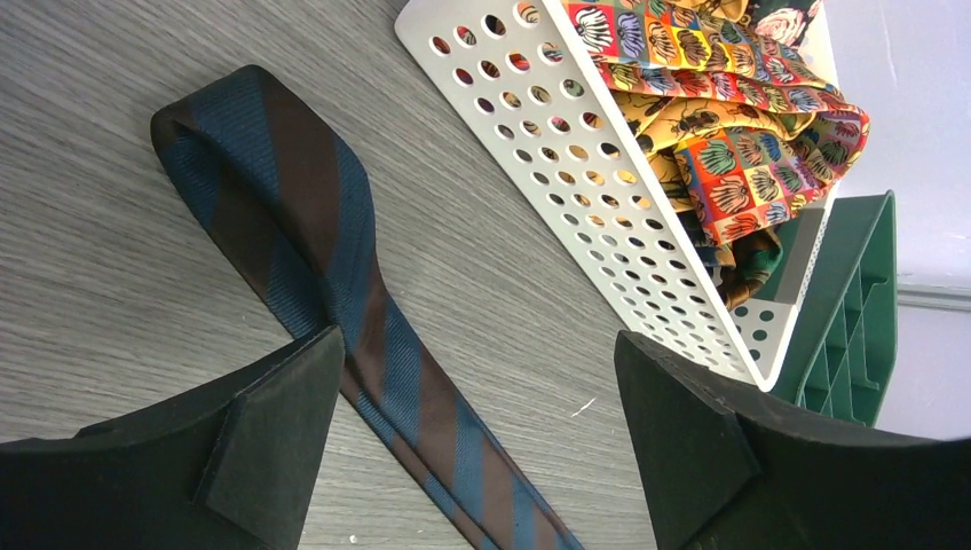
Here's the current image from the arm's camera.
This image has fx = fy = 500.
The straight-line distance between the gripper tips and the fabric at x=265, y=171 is eight centimetres.
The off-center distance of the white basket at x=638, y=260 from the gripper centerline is eight centimetres right.
